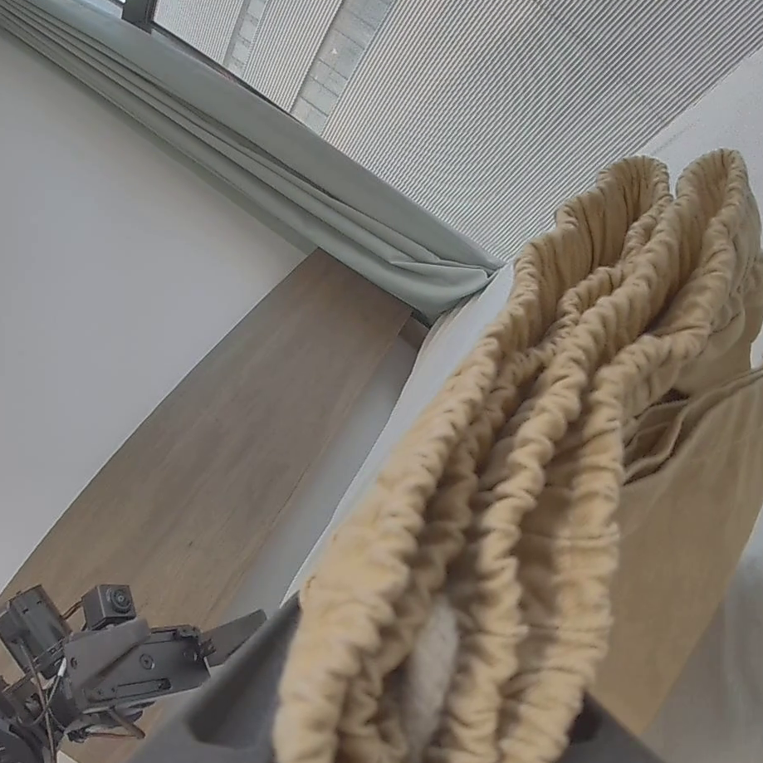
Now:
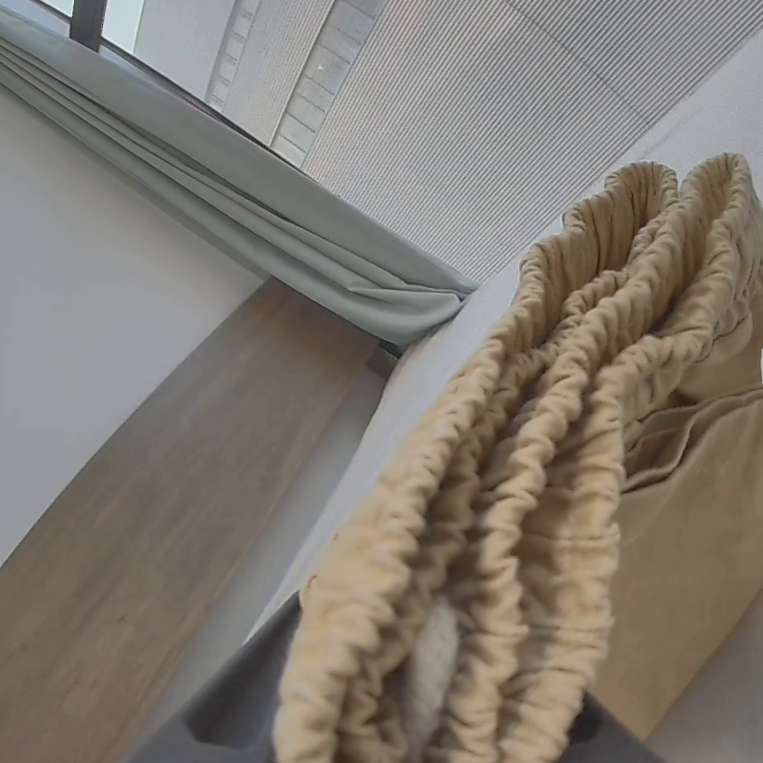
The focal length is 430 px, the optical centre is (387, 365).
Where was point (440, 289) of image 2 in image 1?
[469, 264]
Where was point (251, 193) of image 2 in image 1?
[301, 171]
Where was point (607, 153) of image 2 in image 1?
[622, 147]
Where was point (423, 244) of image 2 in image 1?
[453, 221]
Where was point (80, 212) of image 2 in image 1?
[134, 184]
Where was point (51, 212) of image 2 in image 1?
[106, 183]
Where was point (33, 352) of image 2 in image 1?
[99, 309]
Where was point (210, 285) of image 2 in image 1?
[258, 254]
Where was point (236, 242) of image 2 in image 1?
[284, 216]
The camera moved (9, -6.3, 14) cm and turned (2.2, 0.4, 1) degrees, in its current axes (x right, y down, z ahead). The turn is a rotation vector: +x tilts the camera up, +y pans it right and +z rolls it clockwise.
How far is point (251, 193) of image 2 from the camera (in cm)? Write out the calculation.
In image 1: (301, 171)
Lens distortion: too large to triangulate
Depth ≈ 108.1 cm
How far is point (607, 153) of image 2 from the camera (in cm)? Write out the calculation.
In image 1: (622, 147)
Lens distortion: too large to triangulate
Depth ≈ 83.2 cm
